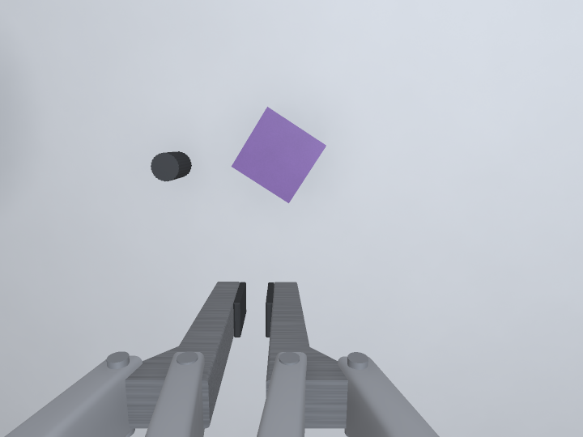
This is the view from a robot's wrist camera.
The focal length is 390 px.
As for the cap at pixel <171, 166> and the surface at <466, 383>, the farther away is the surface at <466, 383>.
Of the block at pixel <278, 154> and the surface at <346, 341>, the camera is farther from the surface at <346, 341>.
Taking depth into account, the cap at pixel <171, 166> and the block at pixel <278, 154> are 7.4 centimetres apart.
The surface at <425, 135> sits 27.1 centimetres from the camera.
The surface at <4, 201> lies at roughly 29.4 centimetres from the camera.
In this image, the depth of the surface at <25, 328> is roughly 31.4 centimetres.
